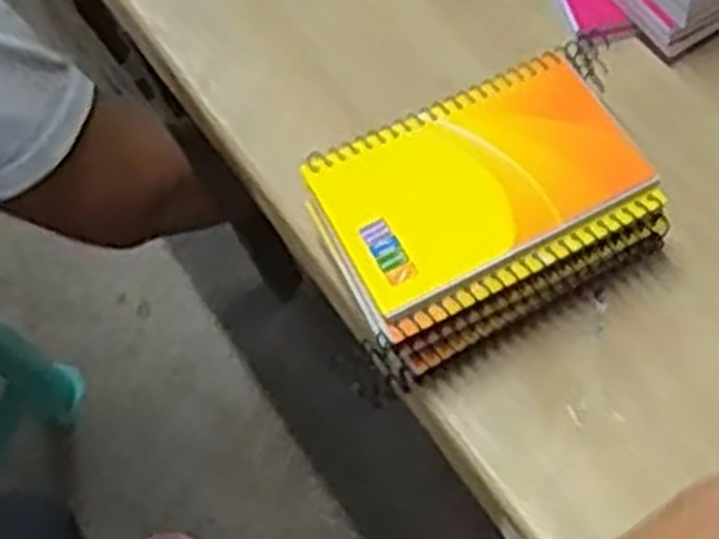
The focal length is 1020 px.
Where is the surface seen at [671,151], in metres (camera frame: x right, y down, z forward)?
(0.150, -0.056, 0.476)

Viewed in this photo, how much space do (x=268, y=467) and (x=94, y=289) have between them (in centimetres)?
41.8

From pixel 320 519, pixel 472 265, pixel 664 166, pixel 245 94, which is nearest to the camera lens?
pixel 472 265

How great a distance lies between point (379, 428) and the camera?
130.5cm

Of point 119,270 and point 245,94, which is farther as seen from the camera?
point 119,270

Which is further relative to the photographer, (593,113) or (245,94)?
(245,94)

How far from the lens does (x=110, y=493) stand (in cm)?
148.0

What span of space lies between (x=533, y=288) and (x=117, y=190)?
32.6 cm

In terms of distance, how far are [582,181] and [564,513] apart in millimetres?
135

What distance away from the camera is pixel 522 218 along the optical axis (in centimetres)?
41.4

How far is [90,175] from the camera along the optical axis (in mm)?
638

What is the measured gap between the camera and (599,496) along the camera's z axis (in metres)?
0.414

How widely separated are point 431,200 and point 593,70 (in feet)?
0.381

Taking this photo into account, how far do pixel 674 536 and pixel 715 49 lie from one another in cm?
28.8

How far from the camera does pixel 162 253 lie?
1.581 meters

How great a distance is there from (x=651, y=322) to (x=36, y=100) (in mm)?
363

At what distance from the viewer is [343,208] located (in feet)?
1.408

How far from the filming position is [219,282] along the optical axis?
156.0cm

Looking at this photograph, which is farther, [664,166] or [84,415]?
[84,415]

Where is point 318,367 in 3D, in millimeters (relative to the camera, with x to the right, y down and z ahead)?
(-55, 138, 1480)

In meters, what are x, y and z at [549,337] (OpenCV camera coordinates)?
(0.084, 0.030, 0.449)

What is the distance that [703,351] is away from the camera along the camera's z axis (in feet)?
1.441

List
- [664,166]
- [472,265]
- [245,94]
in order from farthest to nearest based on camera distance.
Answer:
[245,94]
[664,166]
[472,265]
